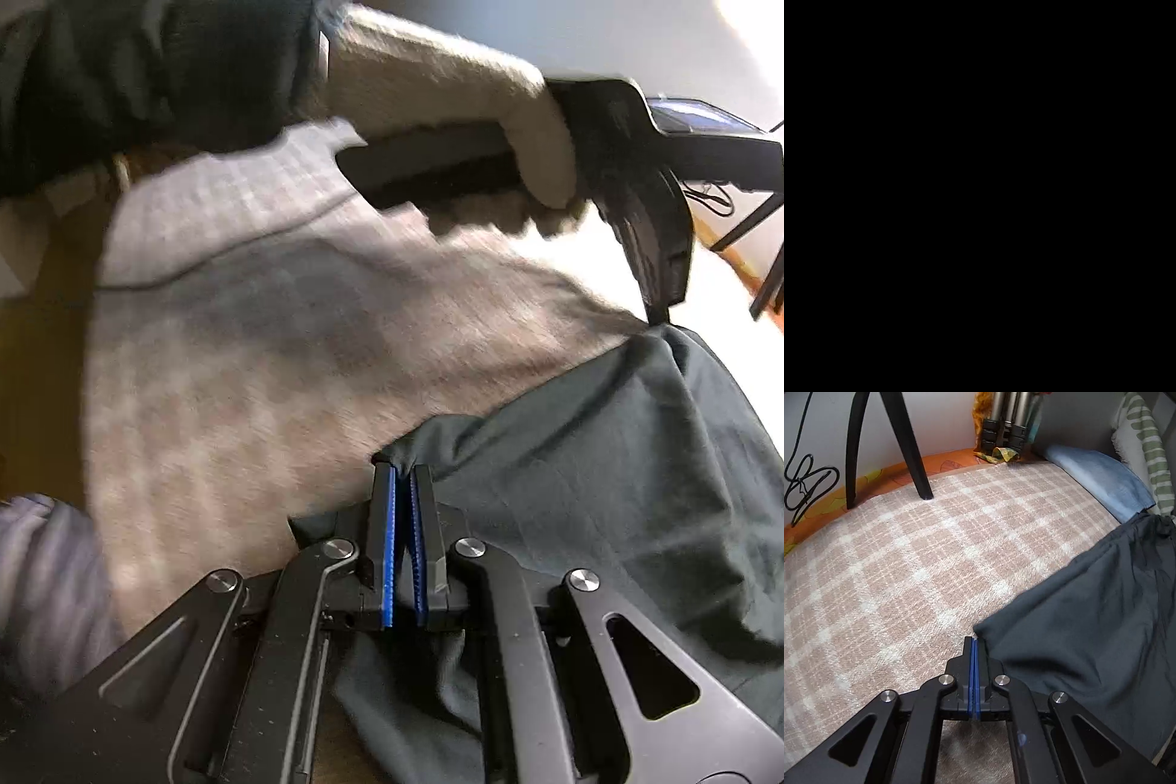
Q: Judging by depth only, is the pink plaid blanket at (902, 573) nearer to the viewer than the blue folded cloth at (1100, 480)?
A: Yes.
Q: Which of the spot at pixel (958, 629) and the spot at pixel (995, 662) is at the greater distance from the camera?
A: The spot at pixel (958, 629).
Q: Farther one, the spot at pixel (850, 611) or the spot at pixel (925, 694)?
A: The spot at pixel (850, 611).
